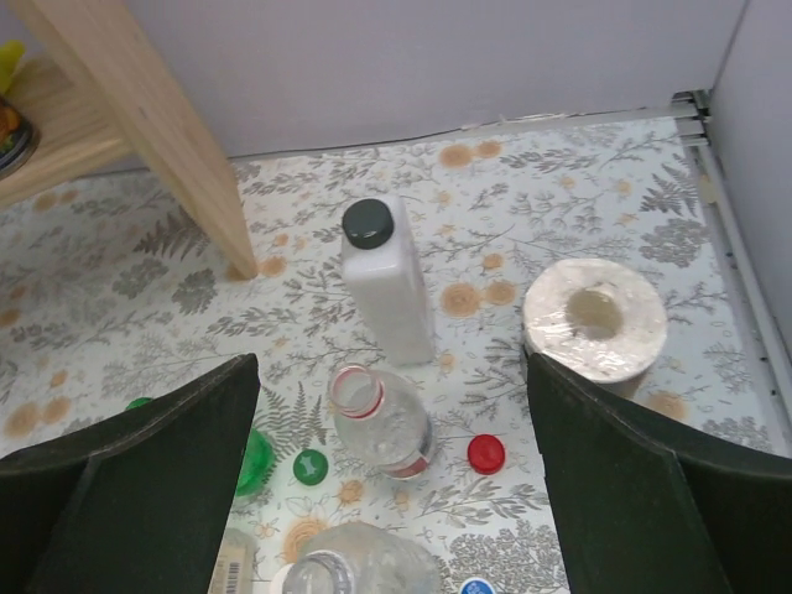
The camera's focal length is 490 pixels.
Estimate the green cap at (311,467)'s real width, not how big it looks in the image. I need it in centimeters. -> 3.1 cm
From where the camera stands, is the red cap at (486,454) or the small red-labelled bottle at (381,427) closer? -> the small red-labelled bottle
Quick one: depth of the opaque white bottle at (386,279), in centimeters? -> 33.7 cm
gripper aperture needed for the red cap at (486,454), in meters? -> 0.032 m
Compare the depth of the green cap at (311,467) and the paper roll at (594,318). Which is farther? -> the green cap
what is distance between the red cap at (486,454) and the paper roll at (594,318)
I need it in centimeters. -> 14.7 cm
